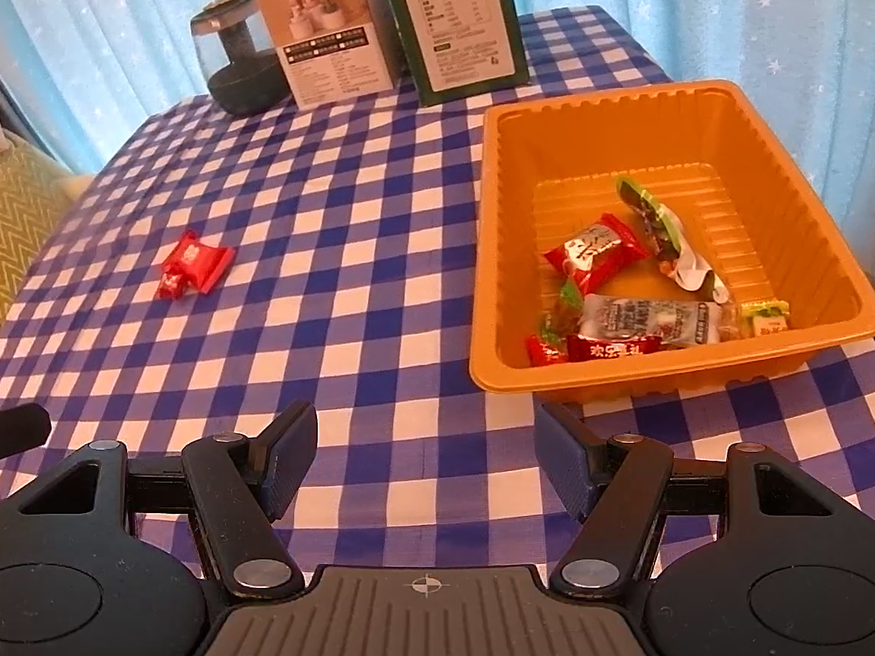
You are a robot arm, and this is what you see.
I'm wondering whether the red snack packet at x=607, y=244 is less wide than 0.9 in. No.
